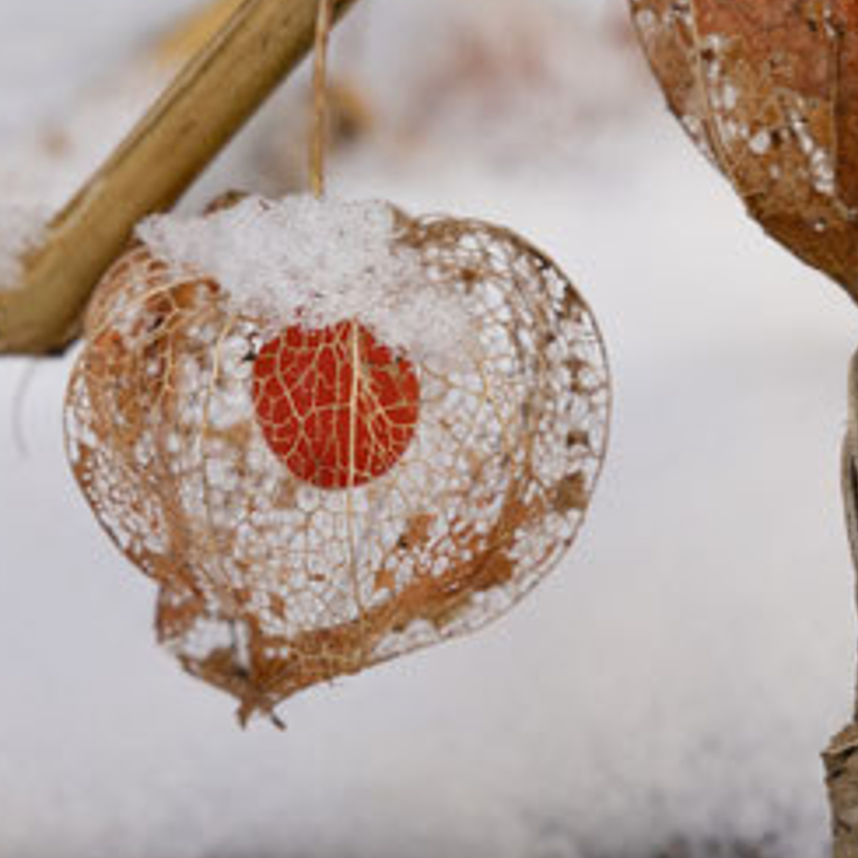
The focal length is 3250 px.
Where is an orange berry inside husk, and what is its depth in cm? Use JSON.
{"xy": [334, 404], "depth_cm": 27.3}
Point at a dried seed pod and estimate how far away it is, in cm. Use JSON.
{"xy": [334, 432], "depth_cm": 27.3}
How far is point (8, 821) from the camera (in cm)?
33.0
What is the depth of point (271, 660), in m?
0.28
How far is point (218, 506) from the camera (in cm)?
27.8
